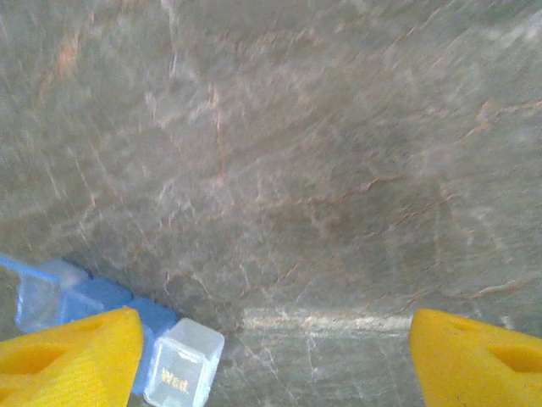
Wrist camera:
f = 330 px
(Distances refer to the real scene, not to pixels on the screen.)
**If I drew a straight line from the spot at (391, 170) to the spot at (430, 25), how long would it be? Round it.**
Roughly 2 inches.

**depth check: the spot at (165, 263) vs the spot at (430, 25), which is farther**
The spot at (165, 263).

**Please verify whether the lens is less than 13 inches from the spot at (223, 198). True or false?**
True.

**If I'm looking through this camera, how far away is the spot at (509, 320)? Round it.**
Roughly 5 inches.

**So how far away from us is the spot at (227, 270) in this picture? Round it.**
Roughly 6 inches.

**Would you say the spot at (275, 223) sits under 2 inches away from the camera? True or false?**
False.

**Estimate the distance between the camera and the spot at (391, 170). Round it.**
Roughly 5 inches.

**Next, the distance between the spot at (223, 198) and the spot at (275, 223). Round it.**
Roughly 1 inch.

